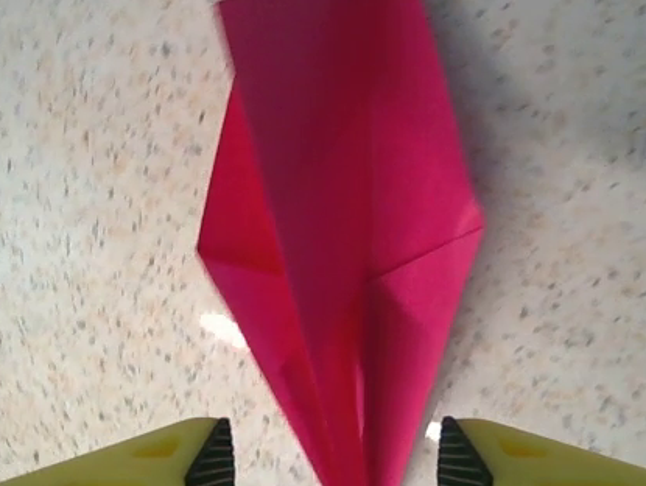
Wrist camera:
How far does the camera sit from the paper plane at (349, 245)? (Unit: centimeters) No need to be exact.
18 cm
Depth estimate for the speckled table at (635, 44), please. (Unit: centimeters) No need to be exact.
16 cm
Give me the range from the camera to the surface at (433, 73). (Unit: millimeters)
170 mm
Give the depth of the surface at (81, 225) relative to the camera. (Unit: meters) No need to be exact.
0.25 m
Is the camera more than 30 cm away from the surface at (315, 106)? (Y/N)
N
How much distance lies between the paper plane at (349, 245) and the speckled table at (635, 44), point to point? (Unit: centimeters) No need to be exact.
10 cm
